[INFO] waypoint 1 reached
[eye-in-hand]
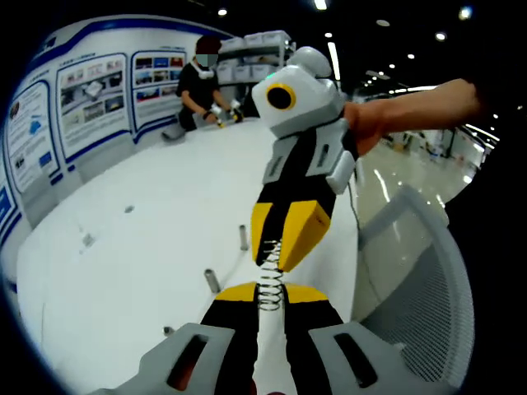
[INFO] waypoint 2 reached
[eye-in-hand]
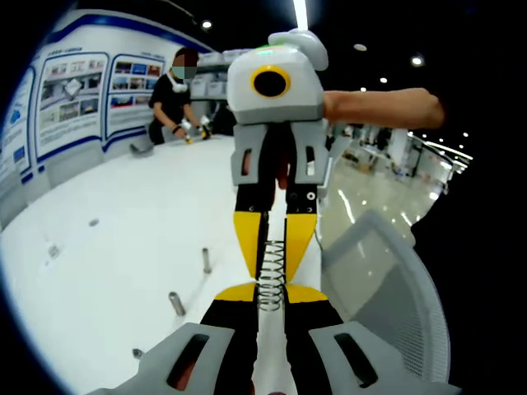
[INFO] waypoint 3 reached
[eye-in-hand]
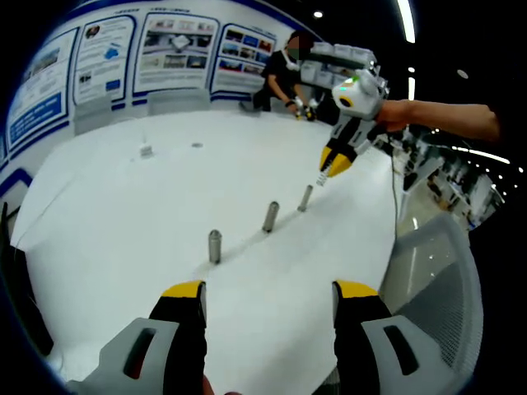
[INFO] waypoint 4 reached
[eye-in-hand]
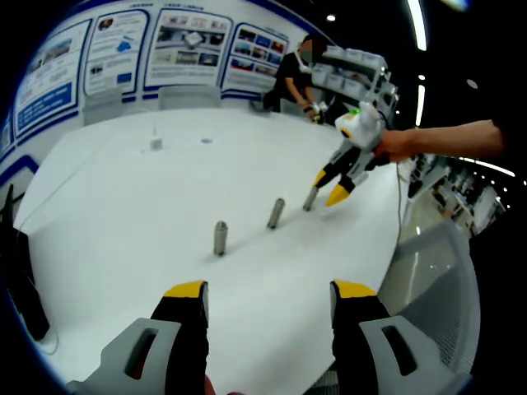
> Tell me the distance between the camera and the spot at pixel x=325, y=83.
Roughly 218.3 cm.
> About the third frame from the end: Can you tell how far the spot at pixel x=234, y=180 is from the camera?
The camera is 13.3 cm from the spot at pixel x=234, y=180.
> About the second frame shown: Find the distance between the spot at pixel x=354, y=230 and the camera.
Roughly 34.6 cm.
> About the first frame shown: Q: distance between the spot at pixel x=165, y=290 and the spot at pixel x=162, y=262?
Best guess: 6.4 cm.
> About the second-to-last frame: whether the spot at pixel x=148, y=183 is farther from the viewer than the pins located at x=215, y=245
yes
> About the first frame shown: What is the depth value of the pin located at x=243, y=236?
About 30.2 cm from the camera.
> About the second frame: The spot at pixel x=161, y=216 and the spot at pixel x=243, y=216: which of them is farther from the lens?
I'd go with the spot at pixel x=161, y=216.
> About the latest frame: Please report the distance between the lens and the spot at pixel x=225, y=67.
Roughly 172.5 cm from the viewpoint.
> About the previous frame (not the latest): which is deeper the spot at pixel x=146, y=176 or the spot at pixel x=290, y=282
It would be the spot at pixel x=146, y=176.
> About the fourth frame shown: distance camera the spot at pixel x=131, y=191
26.8 cm, roughly.
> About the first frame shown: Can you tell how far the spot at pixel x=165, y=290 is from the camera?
23.6 cm, roughly.
